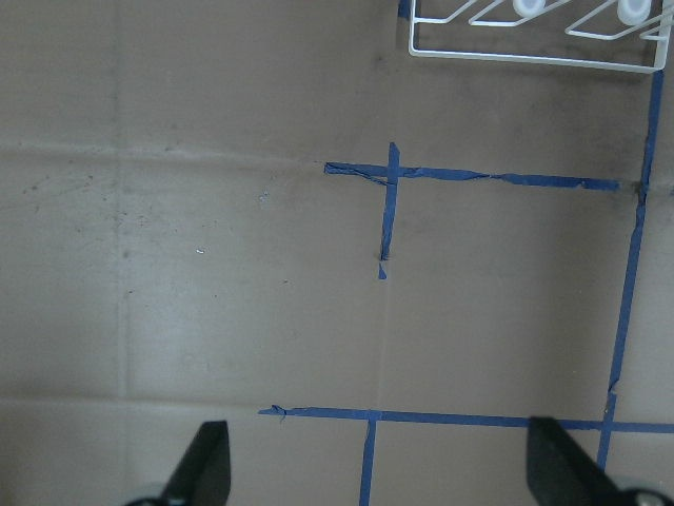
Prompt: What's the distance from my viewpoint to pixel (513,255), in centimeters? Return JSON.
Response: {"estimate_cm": 47}

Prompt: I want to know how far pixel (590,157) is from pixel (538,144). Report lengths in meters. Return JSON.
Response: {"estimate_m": 0.05}

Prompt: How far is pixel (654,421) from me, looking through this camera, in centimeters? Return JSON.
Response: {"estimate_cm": 50}

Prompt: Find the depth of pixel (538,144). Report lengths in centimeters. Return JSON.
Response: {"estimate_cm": 45}

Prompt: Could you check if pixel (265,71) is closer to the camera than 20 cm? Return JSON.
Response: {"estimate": false}

